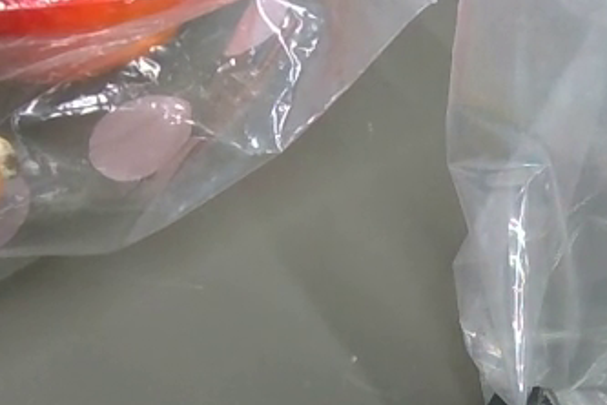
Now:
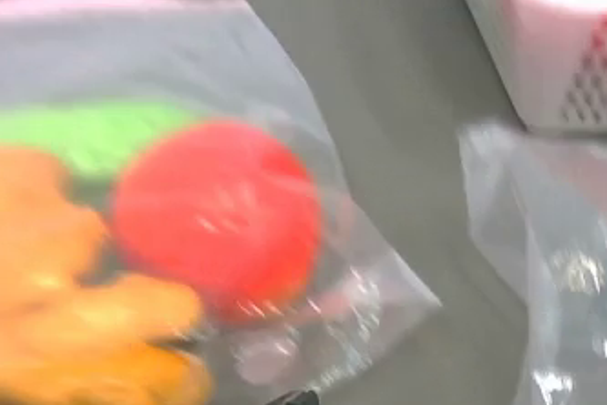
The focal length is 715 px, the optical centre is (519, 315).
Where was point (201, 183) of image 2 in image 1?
out of view
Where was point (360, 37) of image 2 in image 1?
out of view
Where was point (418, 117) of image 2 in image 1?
out of view
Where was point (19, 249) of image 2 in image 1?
out of view
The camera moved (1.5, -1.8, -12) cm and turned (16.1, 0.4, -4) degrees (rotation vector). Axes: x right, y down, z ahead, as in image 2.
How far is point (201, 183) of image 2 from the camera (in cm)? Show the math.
Same point in image 1: out of view, so can't triangulate
Estimated depth ≈ 25.7 cm
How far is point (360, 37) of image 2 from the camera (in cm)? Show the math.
Same point in image 1: out of view, so can't triangulate
Estimated depth ≈ 45.3 cm
